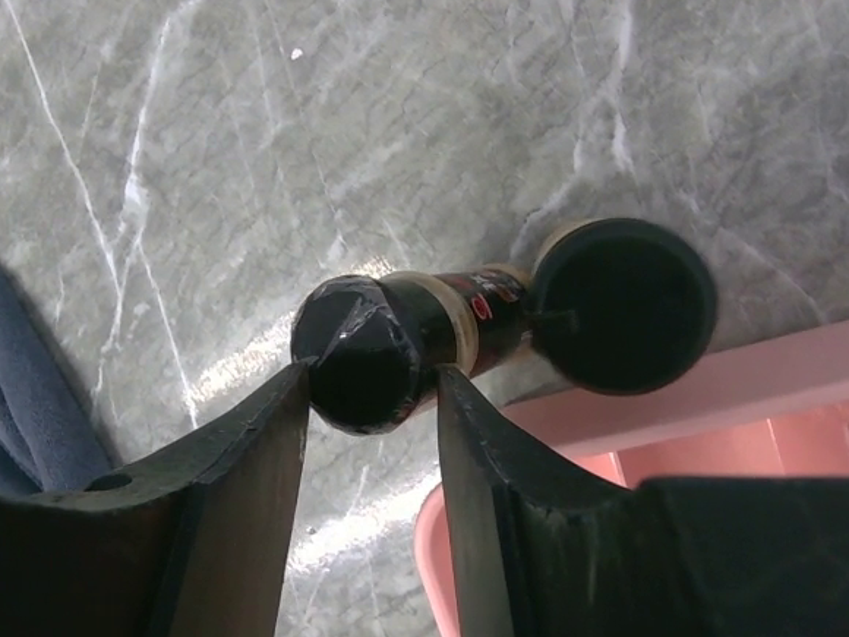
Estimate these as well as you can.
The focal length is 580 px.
In the direction the gripper is pointing, how far off is the grey-blue cloth @ (2, 425)? Roughly is fine. Reply in plain English.
Estimated 61 mm.
At what distance from the camera does the small dark bottle @ (372, 337) appear? Roughly is fine. Reply in plain English.
Close to 138 mm.
Sideways adjustment for the grey-blue cloth @ (2, 425)? Roughly is fine. Reply in plain English.
For the grey-blue cloth @ (2, 425): 199 mm to the left.
